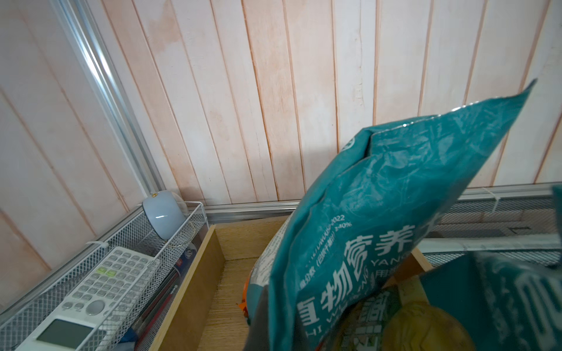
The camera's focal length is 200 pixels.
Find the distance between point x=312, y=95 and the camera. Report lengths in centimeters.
35.5
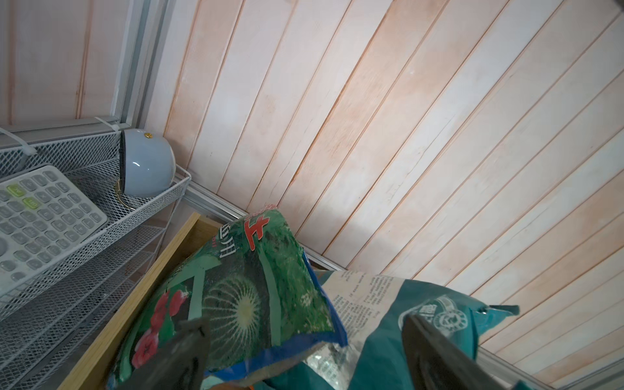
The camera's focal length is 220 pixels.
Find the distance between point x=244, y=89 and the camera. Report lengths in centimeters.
36.3
